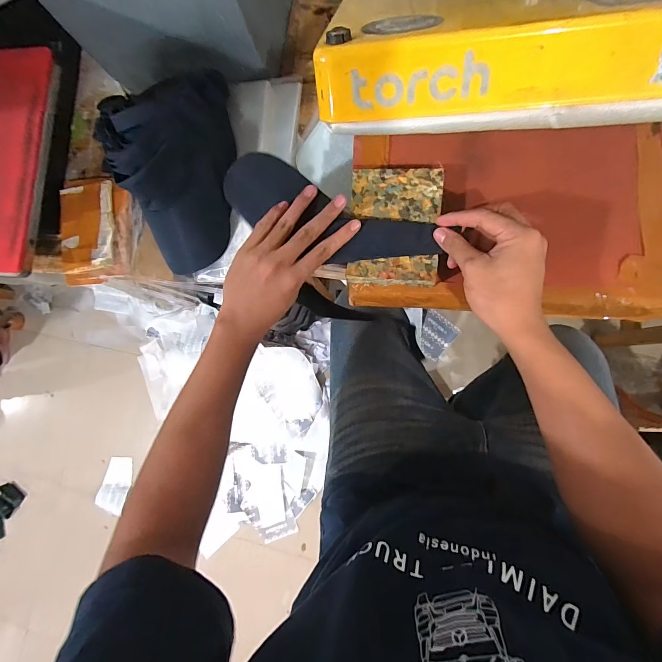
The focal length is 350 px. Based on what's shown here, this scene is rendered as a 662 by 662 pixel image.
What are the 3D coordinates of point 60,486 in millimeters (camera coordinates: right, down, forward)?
(-1201, 688, 1544)

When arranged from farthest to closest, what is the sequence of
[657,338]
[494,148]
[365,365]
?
1. [657,338]
2. [365,365]
3. [494,148]

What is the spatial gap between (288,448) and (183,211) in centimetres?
98.1

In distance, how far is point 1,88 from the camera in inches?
23.74

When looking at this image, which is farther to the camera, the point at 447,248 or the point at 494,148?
the point at 494,148

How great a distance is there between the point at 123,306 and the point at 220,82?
1128mm

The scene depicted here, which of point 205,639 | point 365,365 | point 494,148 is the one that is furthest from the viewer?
point 365,365

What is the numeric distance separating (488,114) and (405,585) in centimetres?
34.6

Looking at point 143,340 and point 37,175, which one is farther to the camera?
point 143,340

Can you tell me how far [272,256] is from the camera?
15.35 inches

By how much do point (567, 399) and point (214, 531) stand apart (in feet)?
4.30

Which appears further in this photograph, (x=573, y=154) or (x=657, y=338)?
(x=657, y=338)

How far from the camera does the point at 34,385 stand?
4.928 feet

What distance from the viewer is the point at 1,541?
4.741 ft

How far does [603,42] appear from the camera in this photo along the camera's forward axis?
16.0cm

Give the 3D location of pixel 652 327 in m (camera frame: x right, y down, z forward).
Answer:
(0.946, -0.009, 1.024)

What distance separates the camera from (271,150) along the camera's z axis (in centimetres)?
58.3

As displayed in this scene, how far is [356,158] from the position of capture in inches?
18.15

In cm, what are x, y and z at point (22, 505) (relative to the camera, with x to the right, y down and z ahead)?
(-129.8, 73.4, 146.4)

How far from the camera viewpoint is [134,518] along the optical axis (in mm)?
346

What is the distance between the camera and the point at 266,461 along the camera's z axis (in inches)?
51.21

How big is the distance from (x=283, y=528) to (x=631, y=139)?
138.8 centimetres

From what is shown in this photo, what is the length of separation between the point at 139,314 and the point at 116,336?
0.27m
